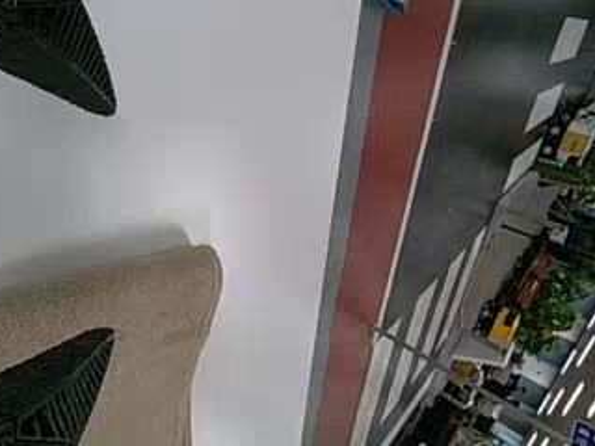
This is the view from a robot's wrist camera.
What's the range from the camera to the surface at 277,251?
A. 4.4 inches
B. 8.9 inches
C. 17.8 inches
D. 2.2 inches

C

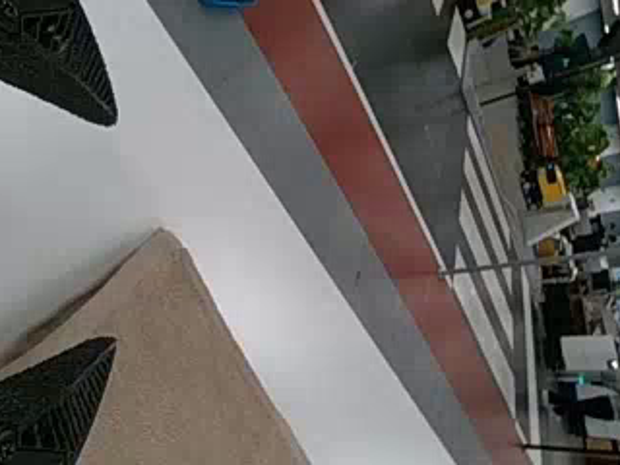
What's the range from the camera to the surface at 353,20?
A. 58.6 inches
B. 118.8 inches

B

